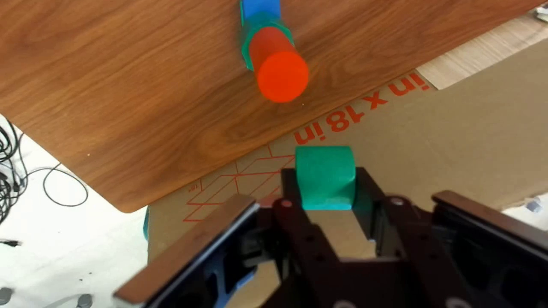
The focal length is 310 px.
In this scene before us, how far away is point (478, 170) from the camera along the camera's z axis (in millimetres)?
259

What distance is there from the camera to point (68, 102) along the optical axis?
1.037ft

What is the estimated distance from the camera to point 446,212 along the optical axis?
11.9cm

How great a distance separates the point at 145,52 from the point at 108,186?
17.5cm

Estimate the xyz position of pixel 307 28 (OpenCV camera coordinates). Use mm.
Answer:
(33, -122, 305)

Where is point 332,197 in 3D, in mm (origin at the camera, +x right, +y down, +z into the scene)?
(30, 22, 158)

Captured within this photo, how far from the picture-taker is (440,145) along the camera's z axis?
0.941 feet

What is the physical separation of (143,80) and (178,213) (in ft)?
0.532

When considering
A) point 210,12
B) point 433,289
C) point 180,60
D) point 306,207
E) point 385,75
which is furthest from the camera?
point 385,75

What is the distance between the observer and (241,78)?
0.325 meters

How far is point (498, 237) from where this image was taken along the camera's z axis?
104 millimetres

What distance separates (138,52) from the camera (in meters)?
0.298

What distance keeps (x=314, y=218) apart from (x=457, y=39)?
0.784ft

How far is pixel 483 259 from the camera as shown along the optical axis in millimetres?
107

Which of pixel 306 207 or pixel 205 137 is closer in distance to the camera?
pixel 306 207

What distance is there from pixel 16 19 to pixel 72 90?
0.232ft

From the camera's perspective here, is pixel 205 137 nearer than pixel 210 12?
No
